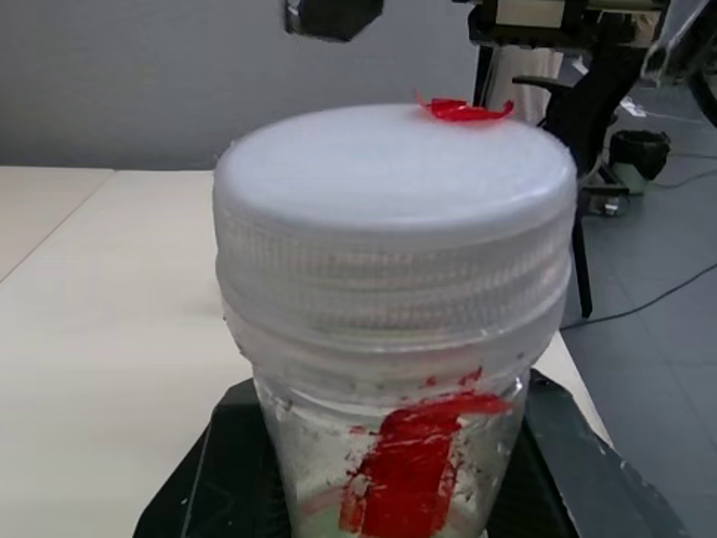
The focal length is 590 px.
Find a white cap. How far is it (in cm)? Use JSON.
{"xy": [333, 214], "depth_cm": 5.2}
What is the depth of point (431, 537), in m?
0.070
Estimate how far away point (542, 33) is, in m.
0.160
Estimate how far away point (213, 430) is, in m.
0.070
